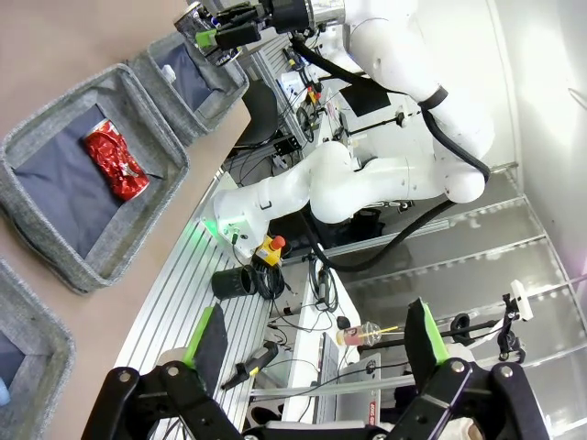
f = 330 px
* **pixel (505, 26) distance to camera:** 2.251 metres
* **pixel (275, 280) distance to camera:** 1.100 metres
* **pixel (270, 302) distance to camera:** 1.100 metres
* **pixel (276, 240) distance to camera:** 1.043 metres
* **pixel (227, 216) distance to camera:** 0.911 metres
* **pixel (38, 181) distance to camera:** 0.336 metres
